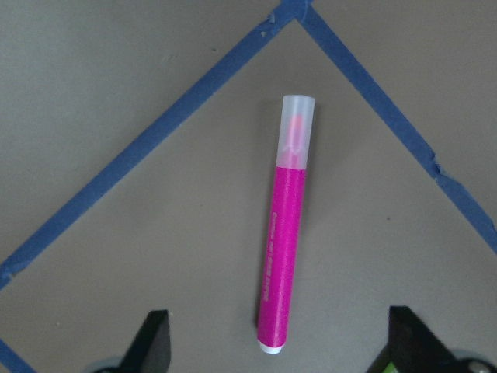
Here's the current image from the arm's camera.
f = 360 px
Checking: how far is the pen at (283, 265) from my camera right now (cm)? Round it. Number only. 18
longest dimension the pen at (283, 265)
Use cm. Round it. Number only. 13
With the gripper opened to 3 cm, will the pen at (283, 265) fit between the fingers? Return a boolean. true
